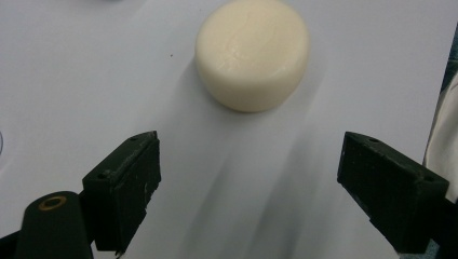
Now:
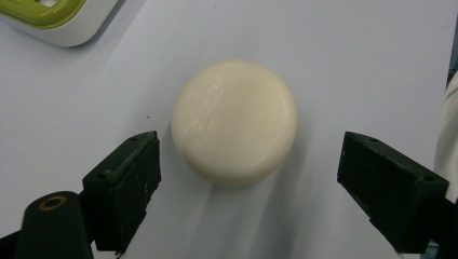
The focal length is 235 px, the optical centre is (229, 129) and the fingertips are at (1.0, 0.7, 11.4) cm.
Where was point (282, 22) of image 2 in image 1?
out of view
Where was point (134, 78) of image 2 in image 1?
[162, 23]
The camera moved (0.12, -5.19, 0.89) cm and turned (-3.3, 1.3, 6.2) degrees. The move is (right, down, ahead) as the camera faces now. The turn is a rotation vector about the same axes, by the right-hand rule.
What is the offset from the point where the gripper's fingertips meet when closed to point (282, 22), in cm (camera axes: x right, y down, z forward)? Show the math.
Match in image 1: out of view, so can't triangulate
Depth by eye ≈ 17.1 cm
Right of the camera = (x - centre x) × depth / focal length = (282 - 229) × 17.1 / 235 = 3.9 cm
Down from the camera = (y - centre y) × depth / focal length = (22 - 129) × 17.1 / 235 = -7.8 cm
Offset = (right, down, depth) - fingertips = (3.9, -7.8, 17.1) - (1.0, 0.7, 11.4) = (2.9, -8.5, 5.7) cm
Between the fingers? no
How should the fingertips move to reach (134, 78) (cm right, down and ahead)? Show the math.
Match in image 1: (162, 23)
Lens distortion: small
Corrected for the turn = (162, 23) rotated by (3.3, -1.3, -6.2) degrees = (142, 14)
Disparity in y = 14 - 78 = -64 px
Pixels from centre = 14 - 129 = -115 px
Depth = (focal length × move down - pixels from centre × move ahead) / disparity = (235 × (-5.19) - (-115) × 0.89) / (-64) = (-1219.65 - (-102.35)) / (-64) = -1117.3 / (-64) = 17.5 cm
Right of the camera = (x - centre x) × depth / focal length = (134 - 229) × 17.5 / 235 = -7.1 cm
Down from the camera = (y - centre y) × depth / focal length = (78 - 129) × 17.5 / 235 = -3.8 cm
Offset = (right, down, depth) - fingertips = (-7.1, -3.8, 17.5) - (1.0, 0.7, 11.4) = (-8.1, -4.5, 6.1) cm
Between the fingers? no
